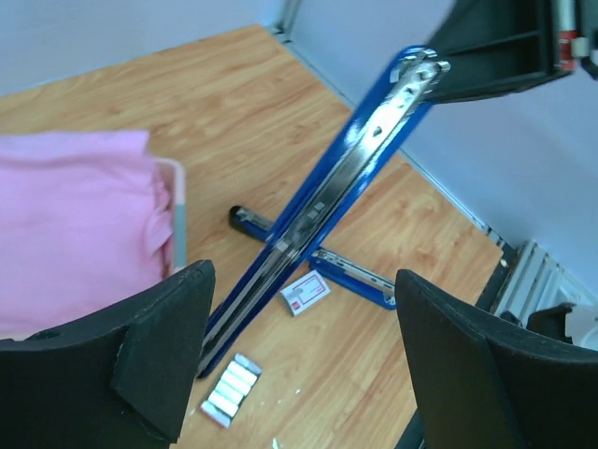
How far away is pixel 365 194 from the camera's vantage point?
0.658 meters

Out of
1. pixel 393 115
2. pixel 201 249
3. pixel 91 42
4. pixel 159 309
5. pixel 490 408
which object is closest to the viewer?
pixel 490 408

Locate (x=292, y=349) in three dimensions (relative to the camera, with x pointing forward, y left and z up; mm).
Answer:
(474, 15, -158)

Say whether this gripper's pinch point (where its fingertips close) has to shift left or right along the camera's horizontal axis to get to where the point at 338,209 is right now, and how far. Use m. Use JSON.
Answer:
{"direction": "right", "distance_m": 0.020}

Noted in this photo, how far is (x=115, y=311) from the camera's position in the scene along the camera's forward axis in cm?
9.1

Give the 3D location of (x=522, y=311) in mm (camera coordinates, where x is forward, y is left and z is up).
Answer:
(654, -395, -152)

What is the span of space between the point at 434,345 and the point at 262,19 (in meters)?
0.870

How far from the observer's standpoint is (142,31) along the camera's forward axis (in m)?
0.601

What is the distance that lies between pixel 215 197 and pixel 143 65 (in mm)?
286

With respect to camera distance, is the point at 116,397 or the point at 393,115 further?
the point at 393,115

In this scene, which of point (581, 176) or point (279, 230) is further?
point (581, 176)

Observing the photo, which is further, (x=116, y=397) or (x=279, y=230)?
(x=279, y=230)

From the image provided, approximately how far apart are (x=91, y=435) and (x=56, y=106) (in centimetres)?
59.8

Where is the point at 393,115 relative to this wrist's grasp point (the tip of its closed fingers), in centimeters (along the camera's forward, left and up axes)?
(5.4, -5.1, 8.1)

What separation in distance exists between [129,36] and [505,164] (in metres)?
0.720

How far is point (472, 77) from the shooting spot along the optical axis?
0.677 feet

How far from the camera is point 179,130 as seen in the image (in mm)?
582

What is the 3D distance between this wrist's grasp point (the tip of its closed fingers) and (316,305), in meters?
0.378

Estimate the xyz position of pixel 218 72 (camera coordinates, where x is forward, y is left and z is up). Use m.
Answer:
(0.678, 0.162, 0.290)

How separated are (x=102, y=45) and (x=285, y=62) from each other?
34.6 centimetres

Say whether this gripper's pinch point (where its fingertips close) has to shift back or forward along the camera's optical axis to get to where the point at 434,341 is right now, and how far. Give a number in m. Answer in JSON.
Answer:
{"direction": "back", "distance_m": 0.047}

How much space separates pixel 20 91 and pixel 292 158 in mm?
414

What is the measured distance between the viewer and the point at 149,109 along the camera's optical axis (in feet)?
1.906

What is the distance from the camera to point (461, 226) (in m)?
0.705

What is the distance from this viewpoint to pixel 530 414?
0.061 metres

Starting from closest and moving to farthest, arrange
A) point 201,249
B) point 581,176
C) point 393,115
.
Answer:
point 393,115, point 201,249, point 581,176

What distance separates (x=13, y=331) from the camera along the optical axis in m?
0.316
